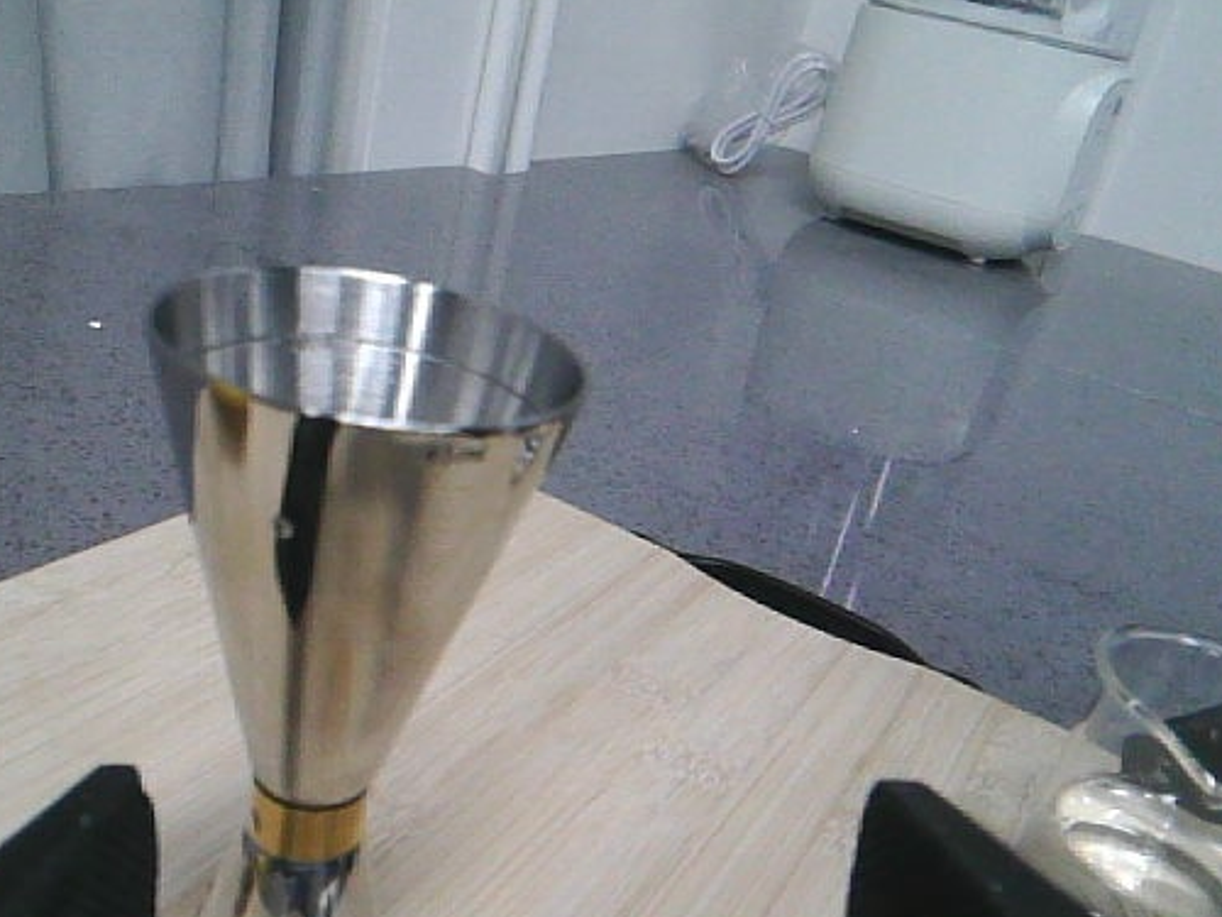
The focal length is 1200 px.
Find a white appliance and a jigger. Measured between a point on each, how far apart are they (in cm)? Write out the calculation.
White appliance: pixel (978, 91), depth: about 88.5 cm
Jigger: pixel (362, 482), depth: about 11.2 cm
Difference across the image: about 46.5 cm
Depth difference = 88.5 - 11.2 = 77.3 cm
Straight-line distance = sqrt(difference across the image^2 + depth difference^2) = sqrt(46.5^2 + 77.3^2) = 90.2 cm
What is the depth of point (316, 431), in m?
0.11
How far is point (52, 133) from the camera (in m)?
0.63
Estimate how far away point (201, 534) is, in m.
0.13
